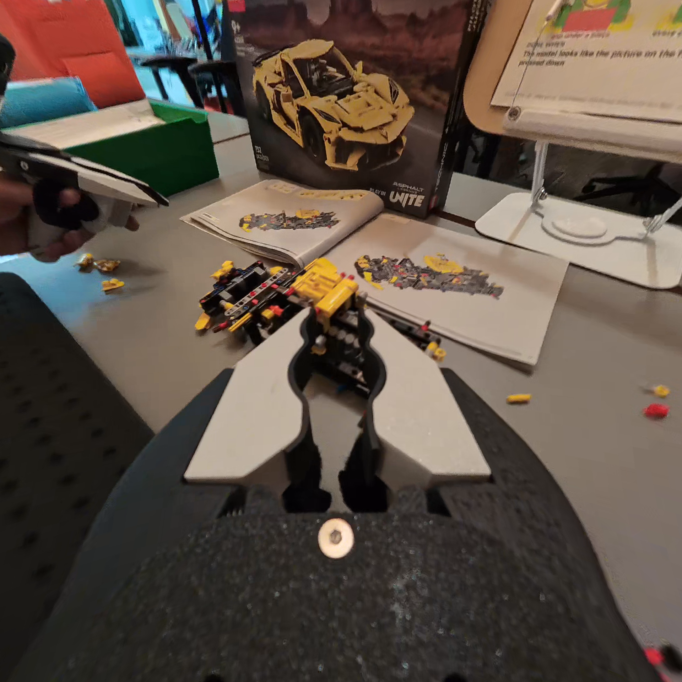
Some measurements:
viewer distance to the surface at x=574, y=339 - 267 millimeters
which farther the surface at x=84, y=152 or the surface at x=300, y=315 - the surface at x=84, y=152
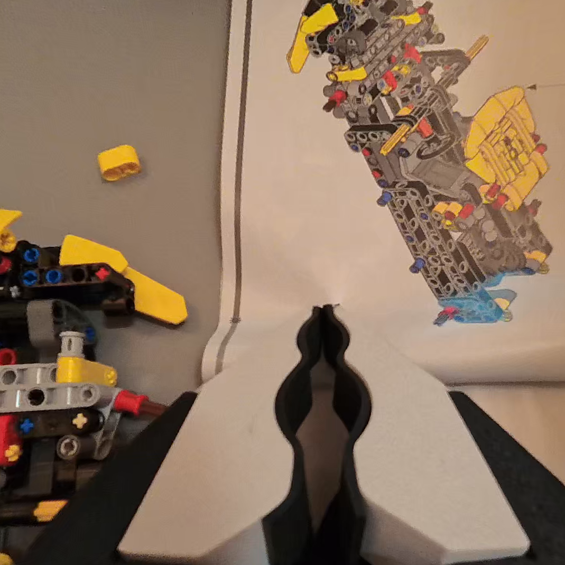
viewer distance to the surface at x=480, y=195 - 156 millimeters
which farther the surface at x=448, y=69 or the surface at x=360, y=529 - the surface at x=448, y=69
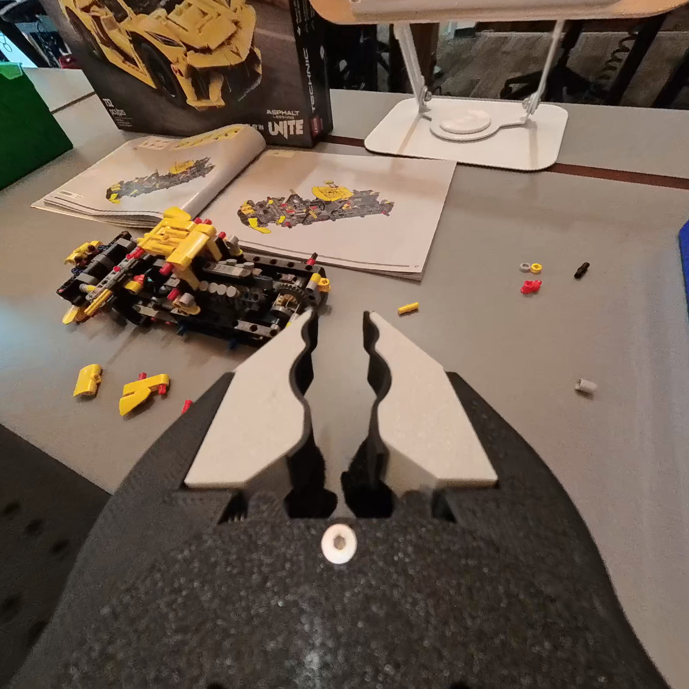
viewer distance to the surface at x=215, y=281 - 222 millimeters
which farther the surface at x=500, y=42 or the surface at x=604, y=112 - the surface at x=500, y=42
